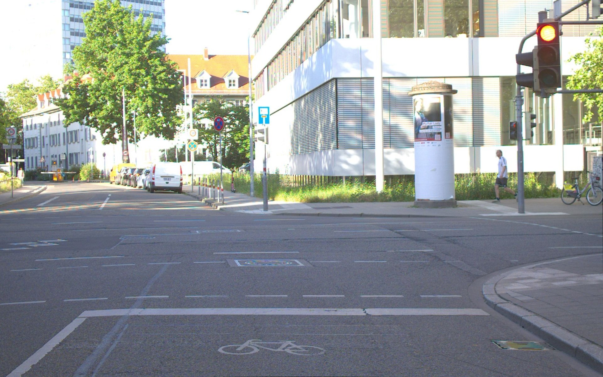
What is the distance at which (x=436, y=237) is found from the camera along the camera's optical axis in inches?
879

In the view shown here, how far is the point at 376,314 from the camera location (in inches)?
449

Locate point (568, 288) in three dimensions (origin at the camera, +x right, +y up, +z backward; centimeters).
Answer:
(328, -126, -1313)

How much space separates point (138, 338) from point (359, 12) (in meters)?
43.5

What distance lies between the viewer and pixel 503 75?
47659 millimetres

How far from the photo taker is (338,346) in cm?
941

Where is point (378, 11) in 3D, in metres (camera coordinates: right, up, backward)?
(3.48, 7.55, -47.24)

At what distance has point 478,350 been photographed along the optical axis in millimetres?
9318

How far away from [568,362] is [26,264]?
10948 mm

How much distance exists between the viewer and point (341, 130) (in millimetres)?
48568

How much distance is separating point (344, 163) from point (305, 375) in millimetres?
38889

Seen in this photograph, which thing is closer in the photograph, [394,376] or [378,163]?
[394,376]

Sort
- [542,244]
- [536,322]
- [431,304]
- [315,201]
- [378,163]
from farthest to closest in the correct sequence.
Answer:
[378,163]
[315,201]
[542,244]
[431,304]
[536,322]

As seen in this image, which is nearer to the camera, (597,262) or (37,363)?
(37,363)

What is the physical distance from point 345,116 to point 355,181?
656cm

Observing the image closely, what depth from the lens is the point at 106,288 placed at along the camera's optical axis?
13.7 m

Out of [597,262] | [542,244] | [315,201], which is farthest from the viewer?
[315,201]

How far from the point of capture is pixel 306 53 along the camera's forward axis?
203 feet

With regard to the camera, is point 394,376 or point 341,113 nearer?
point 394,376

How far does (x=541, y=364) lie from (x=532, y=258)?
9.01 meters

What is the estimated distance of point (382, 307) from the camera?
1196cm

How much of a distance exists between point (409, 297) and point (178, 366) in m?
5.09

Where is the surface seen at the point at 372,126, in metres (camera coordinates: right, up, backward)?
(3.18, 2.52, -47.17)
